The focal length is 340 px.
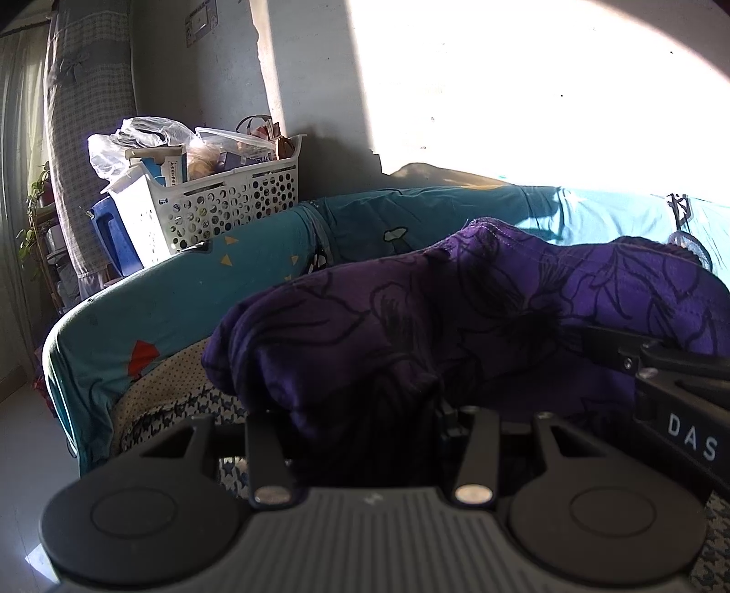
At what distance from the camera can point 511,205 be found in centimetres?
53.2

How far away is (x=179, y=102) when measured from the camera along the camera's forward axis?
0.878 meters

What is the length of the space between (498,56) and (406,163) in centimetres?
30.9

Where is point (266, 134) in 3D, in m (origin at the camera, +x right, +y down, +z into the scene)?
(-0.250, -0.422, 0.690)

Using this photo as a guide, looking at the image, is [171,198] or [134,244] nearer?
[171,198]

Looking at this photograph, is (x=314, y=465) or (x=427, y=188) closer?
(x=314, y=465)

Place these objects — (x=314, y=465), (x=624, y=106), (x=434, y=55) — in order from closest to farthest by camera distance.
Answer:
(x=314, y=465) → (x=624, y=106) → (x=434, y=55)

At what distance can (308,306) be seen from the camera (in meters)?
0.124

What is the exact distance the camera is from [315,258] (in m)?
0.690

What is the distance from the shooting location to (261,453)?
0.249 ft

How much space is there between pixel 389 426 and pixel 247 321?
0.203ft

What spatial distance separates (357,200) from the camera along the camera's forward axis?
0.665 m

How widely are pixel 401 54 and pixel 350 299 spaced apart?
2.245 feet

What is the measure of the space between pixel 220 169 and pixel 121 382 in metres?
0.422

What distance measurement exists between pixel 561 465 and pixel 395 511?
0.043 metres

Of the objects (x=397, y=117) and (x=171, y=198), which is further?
(x=397, y=117)

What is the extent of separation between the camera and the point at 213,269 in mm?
480

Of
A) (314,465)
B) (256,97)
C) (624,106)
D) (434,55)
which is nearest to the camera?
(314,465)

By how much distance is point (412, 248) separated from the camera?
2.076ft

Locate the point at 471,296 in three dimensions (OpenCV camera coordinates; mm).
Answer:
(60, -11, 201)

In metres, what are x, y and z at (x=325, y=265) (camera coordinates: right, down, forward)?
(-0.098, -0.102, 0.699)

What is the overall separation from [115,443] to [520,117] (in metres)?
0.824

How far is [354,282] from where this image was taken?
0.146m
